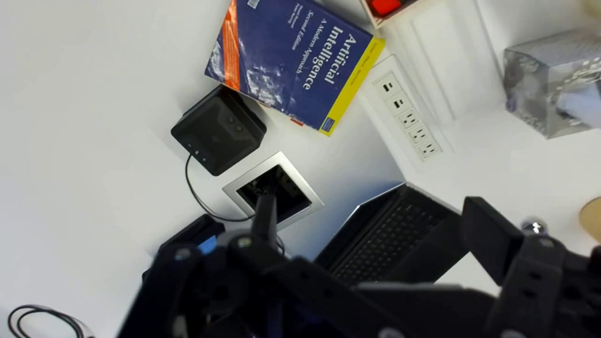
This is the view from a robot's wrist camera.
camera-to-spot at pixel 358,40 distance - 54.9 centimetres
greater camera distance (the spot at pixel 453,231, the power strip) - the spot at pixel 453,231
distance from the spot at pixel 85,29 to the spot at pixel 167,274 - 65.0 centimetres
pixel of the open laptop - 395,234
